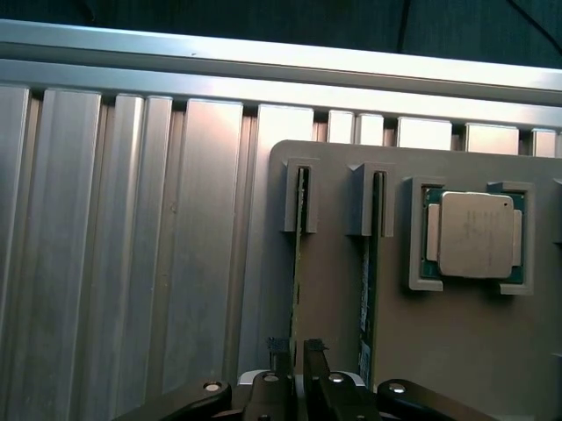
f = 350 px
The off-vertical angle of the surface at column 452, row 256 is 88°.
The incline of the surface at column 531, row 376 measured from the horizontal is 1°.
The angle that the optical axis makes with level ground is 85°.
